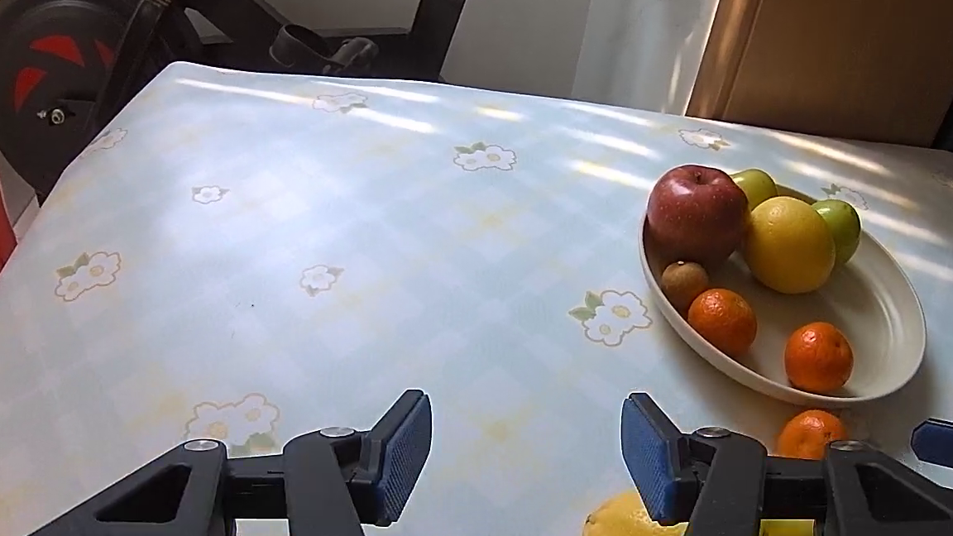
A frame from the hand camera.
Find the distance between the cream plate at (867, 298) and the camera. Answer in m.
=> 0.373 meters
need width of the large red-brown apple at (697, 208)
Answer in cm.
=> 5.7 centimeters
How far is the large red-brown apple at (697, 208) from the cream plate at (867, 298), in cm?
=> 15.4 centimeters
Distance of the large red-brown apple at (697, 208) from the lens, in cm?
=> 32.9 centimeters
